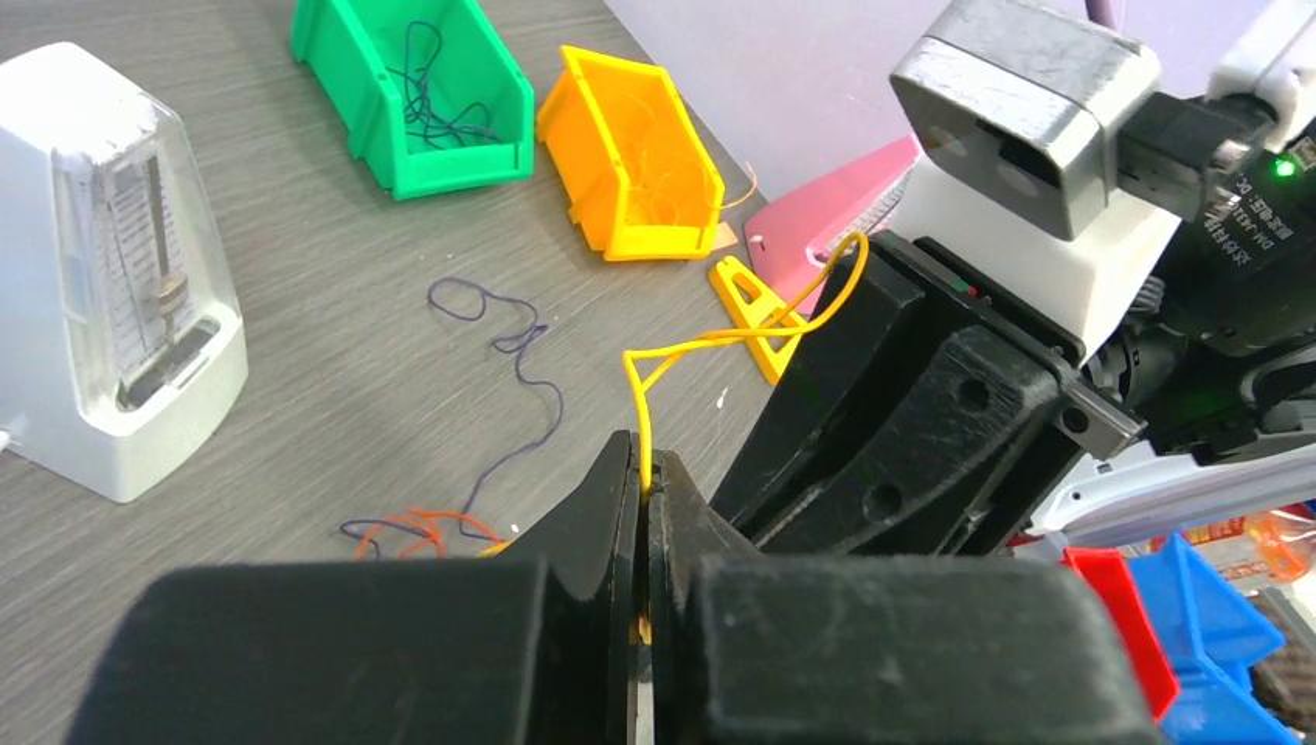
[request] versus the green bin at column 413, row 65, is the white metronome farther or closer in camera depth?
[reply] Closer
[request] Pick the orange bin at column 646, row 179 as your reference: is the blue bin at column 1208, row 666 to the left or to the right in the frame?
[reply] Right
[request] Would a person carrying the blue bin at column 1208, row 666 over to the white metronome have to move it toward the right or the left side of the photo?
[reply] Left
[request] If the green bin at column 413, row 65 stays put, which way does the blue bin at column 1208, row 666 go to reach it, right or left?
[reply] Left
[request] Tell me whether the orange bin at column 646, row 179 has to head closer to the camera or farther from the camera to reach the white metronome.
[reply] Closer
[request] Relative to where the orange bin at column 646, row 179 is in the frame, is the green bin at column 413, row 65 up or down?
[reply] Up
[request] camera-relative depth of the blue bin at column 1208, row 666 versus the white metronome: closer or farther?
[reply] Farther
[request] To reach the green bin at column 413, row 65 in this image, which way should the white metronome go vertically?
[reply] Up
